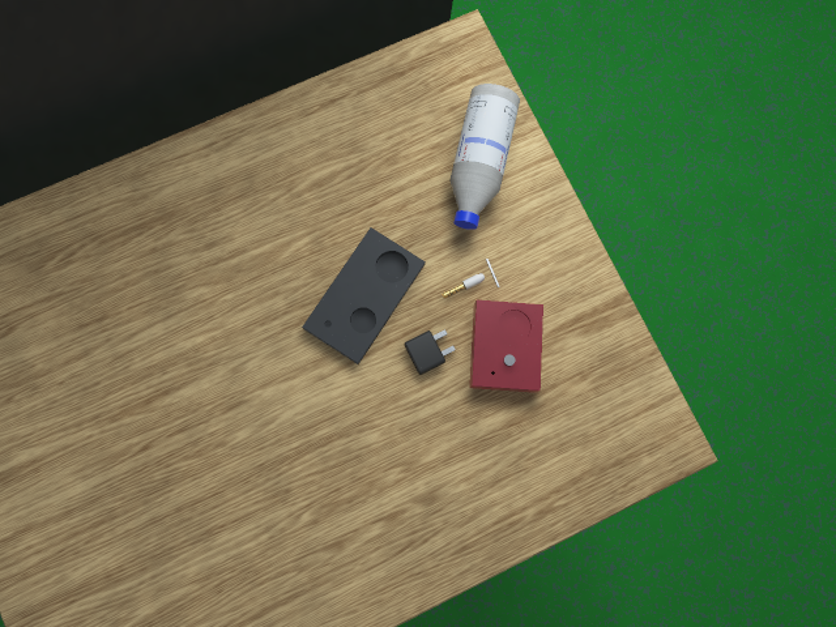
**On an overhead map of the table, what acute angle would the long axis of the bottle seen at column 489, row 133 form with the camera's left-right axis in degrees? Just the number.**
77

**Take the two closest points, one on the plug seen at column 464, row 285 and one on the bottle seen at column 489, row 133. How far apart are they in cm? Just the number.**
5.6

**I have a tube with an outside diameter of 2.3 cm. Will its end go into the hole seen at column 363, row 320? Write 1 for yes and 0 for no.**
1

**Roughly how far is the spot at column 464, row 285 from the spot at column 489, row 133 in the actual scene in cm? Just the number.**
18.9

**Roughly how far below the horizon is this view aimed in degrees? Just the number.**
79

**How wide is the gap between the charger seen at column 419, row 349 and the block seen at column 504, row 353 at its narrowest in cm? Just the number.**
2.1

